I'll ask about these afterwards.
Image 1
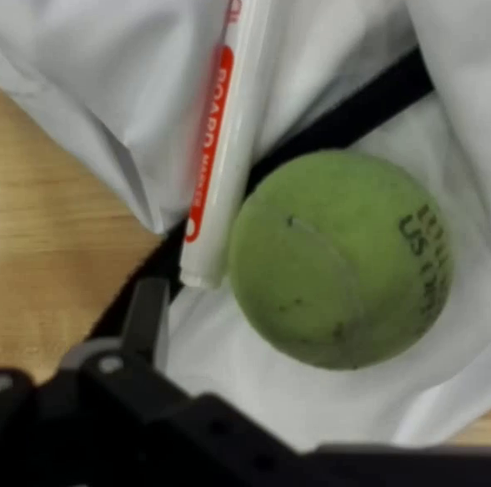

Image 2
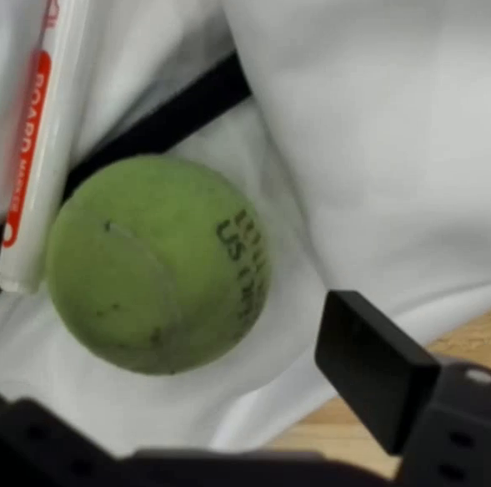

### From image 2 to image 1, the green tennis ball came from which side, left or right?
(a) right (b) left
b

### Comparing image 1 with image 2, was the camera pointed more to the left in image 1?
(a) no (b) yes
b

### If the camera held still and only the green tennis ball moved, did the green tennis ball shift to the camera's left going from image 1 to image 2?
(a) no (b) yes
b

